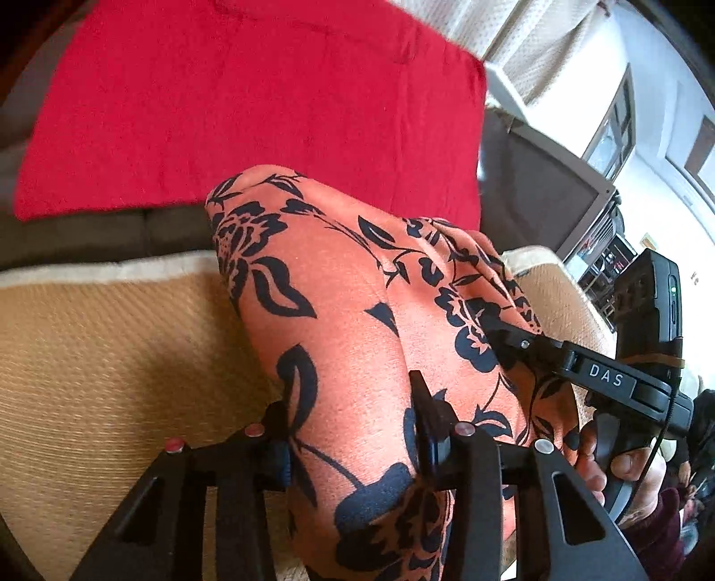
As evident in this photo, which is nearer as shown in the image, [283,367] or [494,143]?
[283,367]

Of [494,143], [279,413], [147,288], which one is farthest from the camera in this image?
[494,143]

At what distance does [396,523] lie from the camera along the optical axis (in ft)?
0.21

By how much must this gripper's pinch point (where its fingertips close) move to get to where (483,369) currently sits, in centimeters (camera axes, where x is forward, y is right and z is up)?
(1.0, 7.2, -0.2)

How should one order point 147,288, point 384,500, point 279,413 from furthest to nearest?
point 147,288 → point 279,413 → point 384,500

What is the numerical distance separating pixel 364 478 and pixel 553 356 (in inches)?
4.61

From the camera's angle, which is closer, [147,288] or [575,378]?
[575,378]

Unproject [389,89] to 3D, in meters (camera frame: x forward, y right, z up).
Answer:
(0.356, 0.054, 0.361)

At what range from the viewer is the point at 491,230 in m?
0.62

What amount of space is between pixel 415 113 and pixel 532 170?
618 mm

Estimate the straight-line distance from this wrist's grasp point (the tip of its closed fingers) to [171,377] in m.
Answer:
0.14

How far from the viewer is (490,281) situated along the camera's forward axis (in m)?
0.19

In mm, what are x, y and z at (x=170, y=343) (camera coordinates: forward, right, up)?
(183, -150, -32)

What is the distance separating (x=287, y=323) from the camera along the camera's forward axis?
8.5 cm

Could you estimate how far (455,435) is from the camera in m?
0.07

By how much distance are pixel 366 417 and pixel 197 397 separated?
155 millimetres

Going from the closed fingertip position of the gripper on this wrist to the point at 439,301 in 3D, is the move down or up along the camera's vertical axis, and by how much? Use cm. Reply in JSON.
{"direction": "up", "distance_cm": 3.6}

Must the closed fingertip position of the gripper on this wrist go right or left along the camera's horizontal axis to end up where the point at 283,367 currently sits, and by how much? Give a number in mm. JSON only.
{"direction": "left", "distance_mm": 23}

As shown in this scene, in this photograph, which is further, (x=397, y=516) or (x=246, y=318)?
(x=246, y=318)

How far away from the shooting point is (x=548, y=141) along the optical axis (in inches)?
26.29

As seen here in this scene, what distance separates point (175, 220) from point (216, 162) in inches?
3.41

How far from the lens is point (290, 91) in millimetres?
274

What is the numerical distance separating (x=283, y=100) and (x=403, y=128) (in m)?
0.22

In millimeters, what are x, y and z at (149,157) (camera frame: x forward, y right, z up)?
(216, -243, 171)

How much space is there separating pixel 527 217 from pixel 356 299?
90.1 cm

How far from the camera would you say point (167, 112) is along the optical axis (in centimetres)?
20.2

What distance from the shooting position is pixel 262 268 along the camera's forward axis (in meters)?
0.09
